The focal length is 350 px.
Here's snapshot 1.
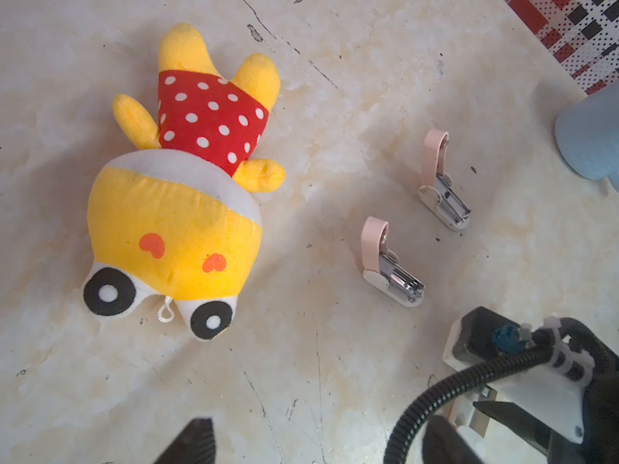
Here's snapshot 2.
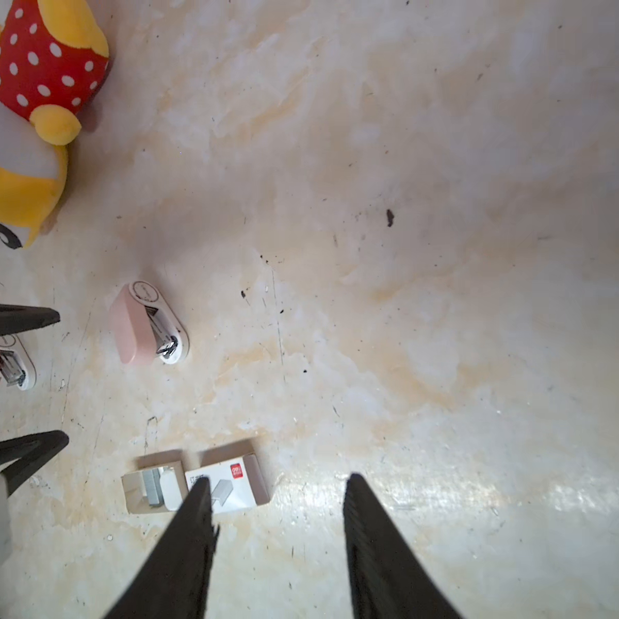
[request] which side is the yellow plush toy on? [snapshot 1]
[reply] left
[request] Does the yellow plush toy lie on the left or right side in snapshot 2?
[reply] left
